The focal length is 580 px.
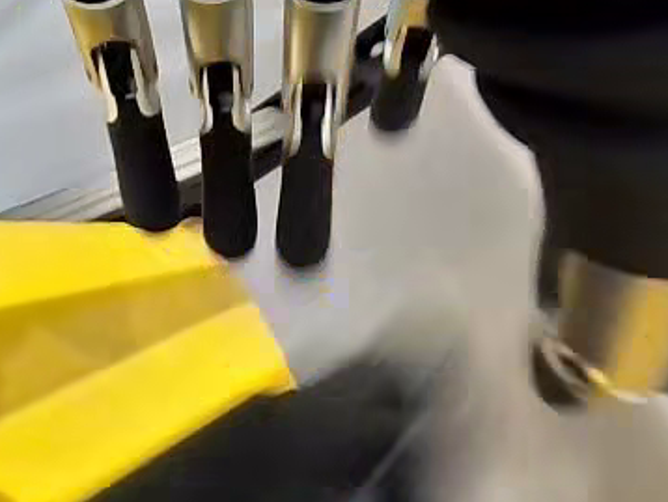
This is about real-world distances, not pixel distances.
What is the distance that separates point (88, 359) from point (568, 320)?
0.351ft

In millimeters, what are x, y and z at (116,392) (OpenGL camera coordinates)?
(-54, -36, -140)

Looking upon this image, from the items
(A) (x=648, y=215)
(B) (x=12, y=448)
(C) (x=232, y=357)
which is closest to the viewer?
(A) (x=648, y=215)

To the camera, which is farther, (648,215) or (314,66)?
(314,66)

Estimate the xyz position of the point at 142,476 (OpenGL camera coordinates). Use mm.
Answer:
(-28, -33, -81)

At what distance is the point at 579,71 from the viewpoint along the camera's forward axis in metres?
0.066

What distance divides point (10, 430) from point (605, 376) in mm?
111

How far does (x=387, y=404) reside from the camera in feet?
0.295

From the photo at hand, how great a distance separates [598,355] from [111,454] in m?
0.100

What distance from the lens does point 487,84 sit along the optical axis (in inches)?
3.07

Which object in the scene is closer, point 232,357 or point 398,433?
point 398,433

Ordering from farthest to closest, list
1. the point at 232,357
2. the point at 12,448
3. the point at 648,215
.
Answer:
the point at 232,357
the point at 12,448
the point at 648,215

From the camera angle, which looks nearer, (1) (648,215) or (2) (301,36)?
(1) (648,215)

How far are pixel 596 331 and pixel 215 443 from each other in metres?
0.062

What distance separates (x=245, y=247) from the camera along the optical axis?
15.3cm

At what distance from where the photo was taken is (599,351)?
0.334 ft

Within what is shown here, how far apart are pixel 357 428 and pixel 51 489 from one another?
0.239 feet

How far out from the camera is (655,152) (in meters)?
0.070

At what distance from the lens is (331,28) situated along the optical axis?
0.133m

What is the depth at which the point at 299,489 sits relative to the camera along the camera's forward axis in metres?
0.080

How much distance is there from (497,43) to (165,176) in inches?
3.38

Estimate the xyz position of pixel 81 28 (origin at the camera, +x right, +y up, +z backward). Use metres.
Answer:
(-0.051, 0.045, -0.113)

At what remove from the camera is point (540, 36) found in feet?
0.217
